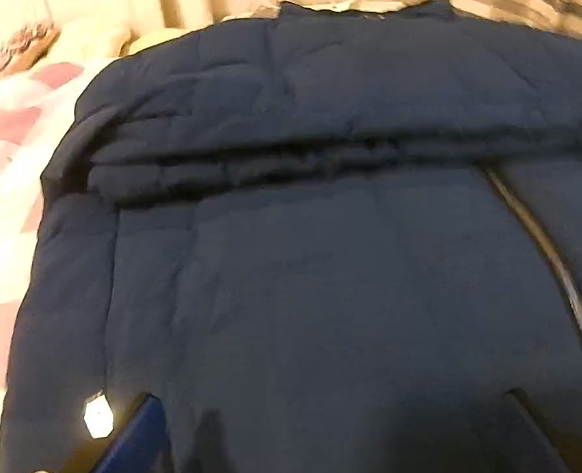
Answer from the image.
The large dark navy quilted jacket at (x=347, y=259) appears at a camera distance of 16.3cm.
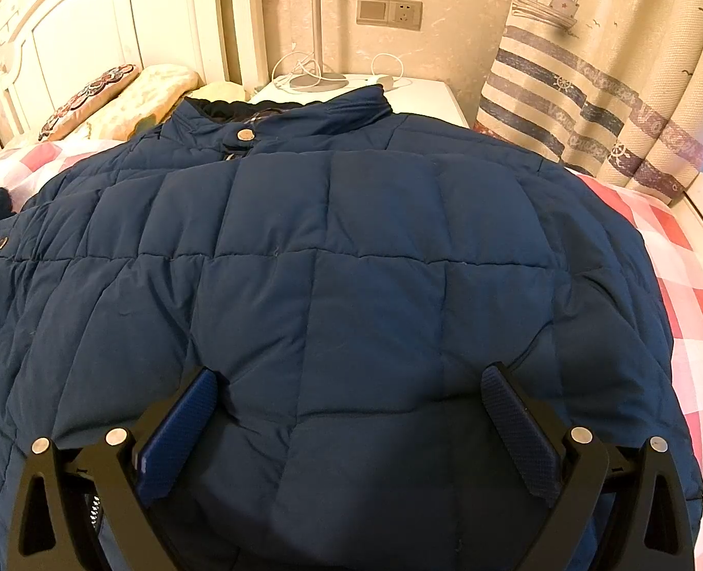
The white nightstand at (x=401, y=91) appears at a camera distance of 67.5cm.
